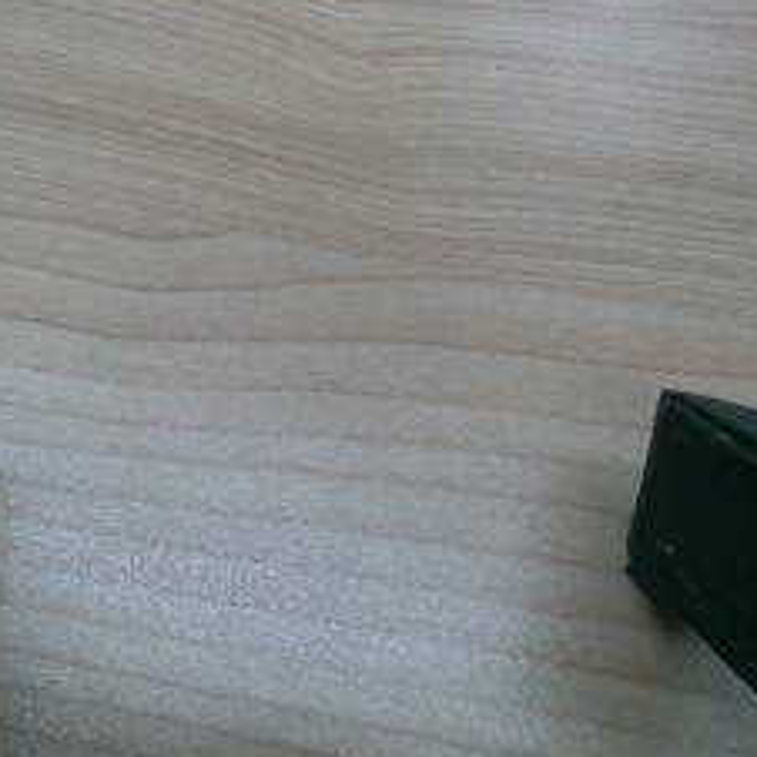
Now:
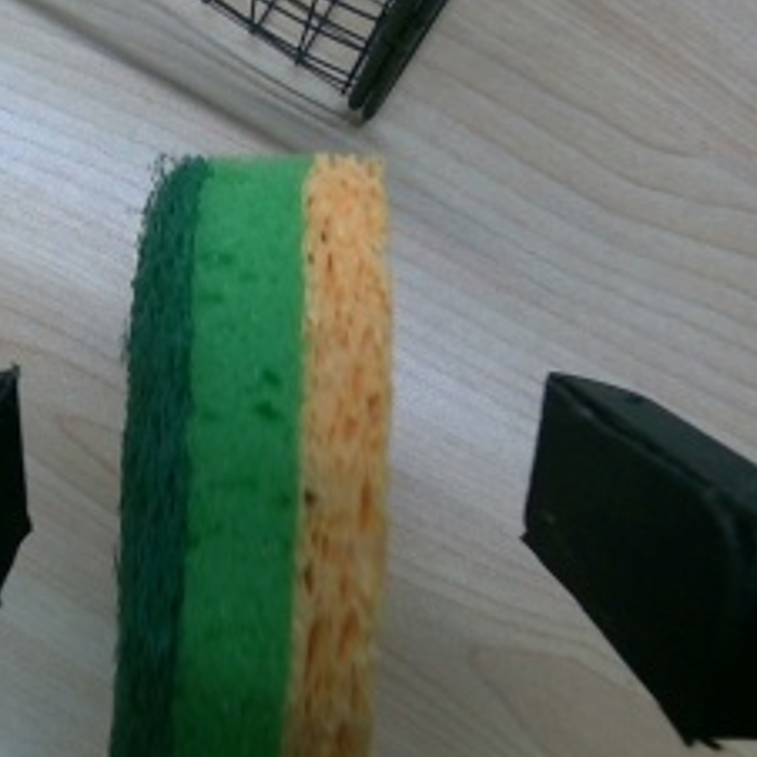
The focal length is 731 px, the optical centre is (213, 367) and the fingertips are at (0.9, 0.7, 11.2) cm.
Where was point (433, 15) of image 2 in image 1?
out of view
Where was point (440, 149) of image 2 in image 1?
out of view
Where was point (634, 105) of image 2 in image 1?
[120, 196]
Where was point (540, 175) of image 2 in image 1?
out of view
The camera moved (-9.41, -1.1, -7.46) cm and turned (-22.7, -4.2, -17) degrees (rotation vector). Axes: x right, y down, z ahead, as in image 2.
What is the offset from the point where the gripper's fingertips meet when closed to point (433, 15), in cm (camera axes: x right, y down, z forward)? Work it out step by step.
Match in image 1: out of view, so can't triangulate
Depth by eye ≈ 17.7 cm
Right of the camera = (x - centre x) · depth / focal length = (433 - 213) · 17.7 / 731 = 5.3 cm
Down from the camera = (y - centre y) · depth / focal length = (15 - 367) · 17.7 / 731 = -8.5 cm
From the fingertips = (right, down, depth) - fingertips = (5.3, -8.5, 17.7) - (0.9, 0.7, 11.2) = (4.4, -9.2, 6.5) cm
Is that point where the fingertips would close? no
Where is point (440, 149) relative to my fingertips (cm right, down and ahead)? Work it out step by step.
Match in image 1: out of view, so can't triangulate
Depth by eye ≈ 17.5 cm
Right of the camera = (x - centre x) · depth / focal length = (440 - 213) · 17.5 / 731 = 5.4 cm
Down from the camera = (y - centre y) · depth / focal length = (149 - 367) · 17.5 / 731 = -5.2 cm
From the fingertips = (right, down, depth) - fingertips = (5.4, -5.2, 17.5) - (0.9, 0.7, 11.2) = (4.5, -5.9, 6.3) cm
Is that point where the fingertips would close? no
